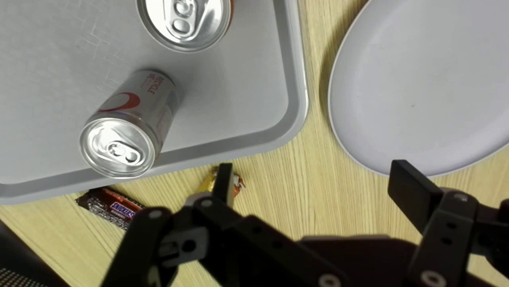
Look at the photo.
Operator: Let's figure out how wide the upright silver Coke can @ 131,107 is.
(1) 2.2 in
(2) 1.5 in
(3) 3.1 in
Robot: (1)
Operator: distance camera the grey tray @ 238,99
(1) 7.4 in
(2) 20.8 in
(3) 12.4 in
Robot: (3)
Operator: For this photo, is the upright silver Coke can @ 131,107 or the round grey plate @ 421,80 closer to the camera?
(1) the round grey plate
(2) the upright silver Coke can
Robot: (2)
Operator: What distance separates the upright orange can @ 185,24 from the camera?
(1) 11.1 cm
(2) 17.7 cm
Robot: (2)
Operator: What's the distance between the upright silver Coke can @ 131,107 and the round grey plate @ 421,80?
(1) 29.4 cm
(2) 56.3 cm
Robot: (1)
